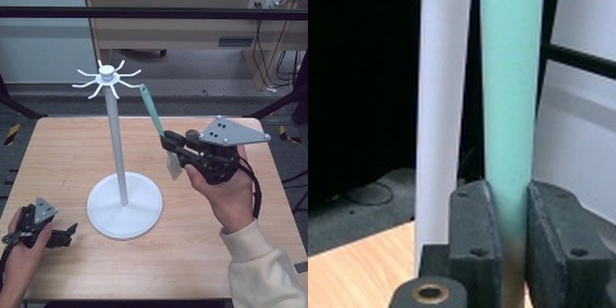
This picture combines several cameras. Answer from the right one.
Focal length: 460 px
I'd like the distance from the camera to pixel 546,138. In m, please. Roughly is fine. Around 1.97 m
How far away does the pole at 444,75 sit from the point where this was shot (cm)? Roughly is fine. Around 19 cm
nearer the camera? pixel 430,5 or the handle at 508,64 The handle at 508,64
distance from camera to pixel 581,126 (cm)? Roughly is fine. Around 181 cm
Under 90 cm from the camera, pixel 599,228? No
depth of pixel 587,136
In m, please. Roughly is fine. Around 1.79 m
